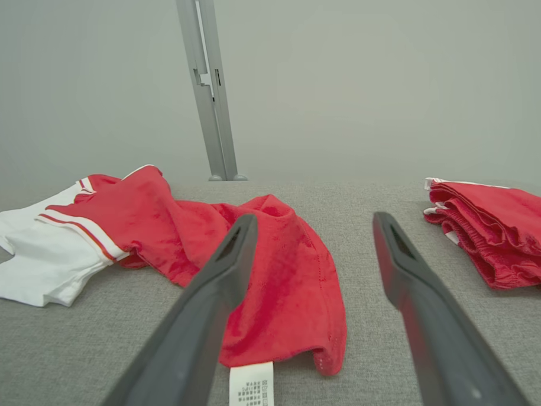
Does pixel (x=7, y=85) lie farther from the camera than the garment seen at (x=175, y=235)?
yes

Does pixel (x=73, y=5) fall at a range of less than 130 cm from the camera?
yes

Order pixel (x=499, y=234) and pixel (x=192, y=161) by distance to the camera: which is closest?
Pixel (x=499, y=234) is nearer the lens.

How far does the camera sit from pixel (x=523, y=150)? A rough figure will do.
Its depth is about 66 cm.

